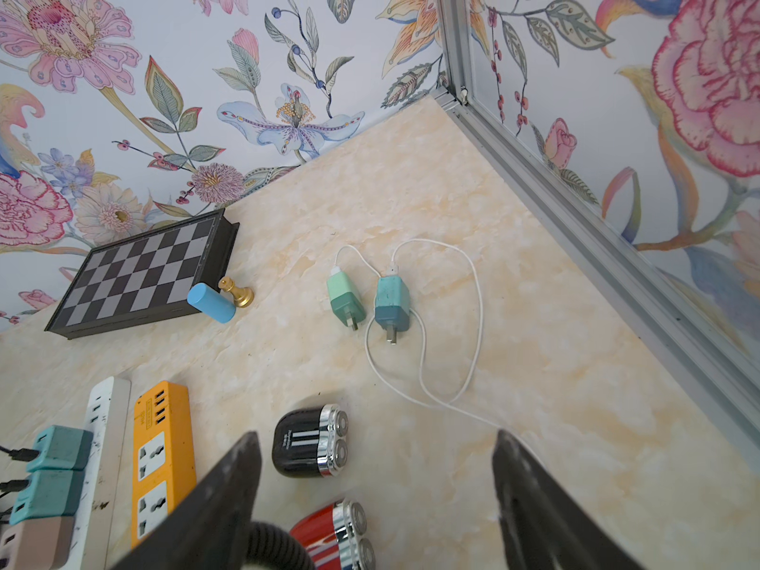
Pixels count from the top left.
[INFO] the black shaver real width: 7.1 cm.
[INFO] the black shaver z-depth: 28.6 cm.
